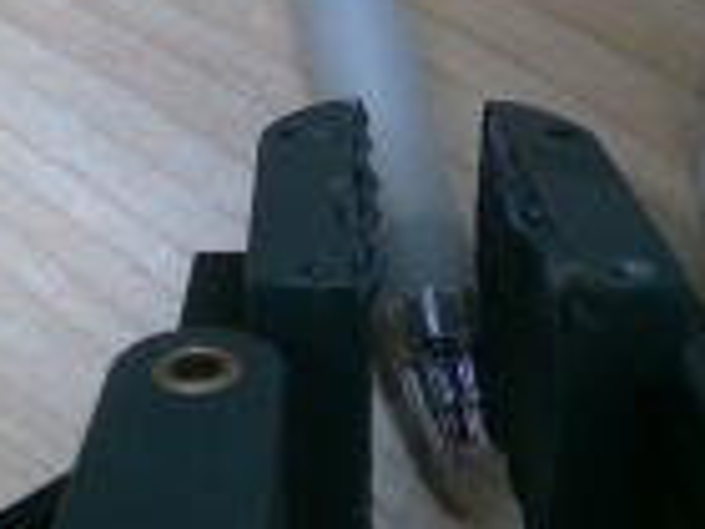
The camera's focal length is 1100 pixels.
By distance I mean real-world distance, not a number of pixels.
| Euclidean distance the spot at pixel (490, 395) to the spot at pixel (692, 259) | 4 centimetres |
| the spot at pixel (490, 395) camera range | 9 centimetres |
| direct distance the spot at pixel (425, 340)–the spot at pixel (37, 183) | 5 centimetres |
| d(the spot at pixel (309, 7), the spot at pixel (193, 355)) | 6 centimetres |
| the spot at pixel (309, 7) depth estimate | 12 centimetres |
